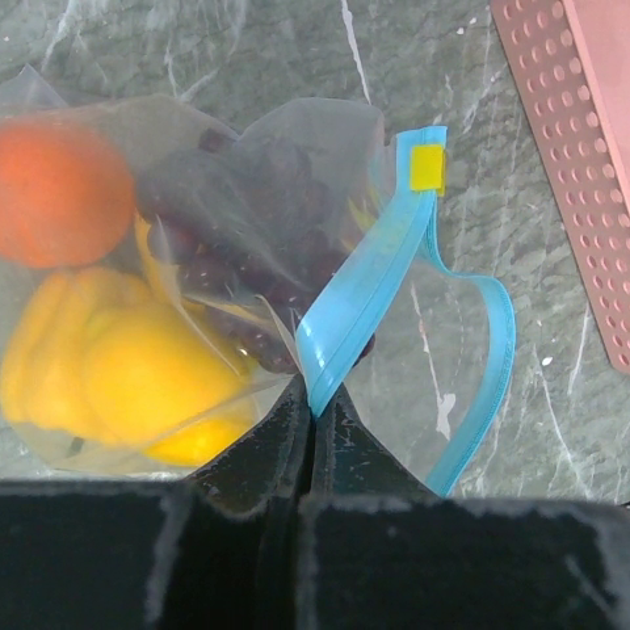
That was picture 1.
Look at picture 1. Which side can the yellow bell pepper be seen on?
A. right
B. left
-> B. left
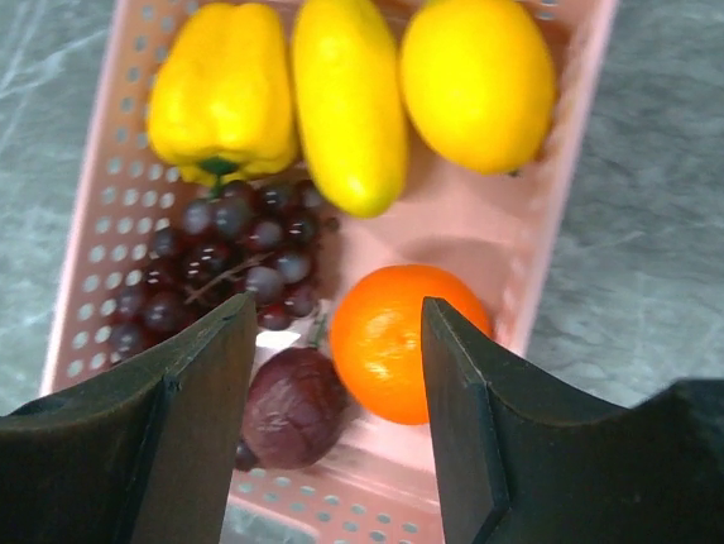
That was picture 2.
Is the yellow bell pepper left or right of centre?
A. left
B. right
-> A. left
